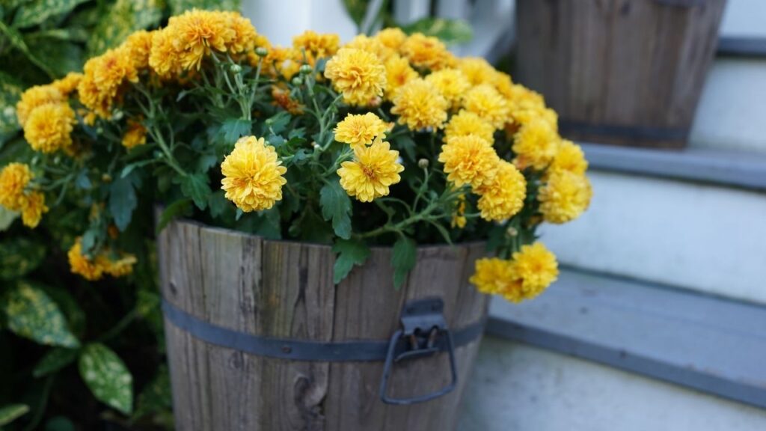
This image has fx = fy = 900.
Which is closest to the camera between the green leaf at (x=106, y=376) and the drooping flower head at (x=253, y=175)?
the drooping flower head

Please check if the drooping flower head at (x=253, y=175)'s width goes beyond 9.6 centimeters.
nope

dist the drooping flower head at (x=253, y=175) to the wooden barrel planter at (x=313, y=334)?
18.8 centimeters

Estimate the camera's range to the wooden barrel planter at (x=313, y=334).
80.1 centimeters

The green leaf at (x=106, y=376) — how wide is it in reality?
5.0 centimeters

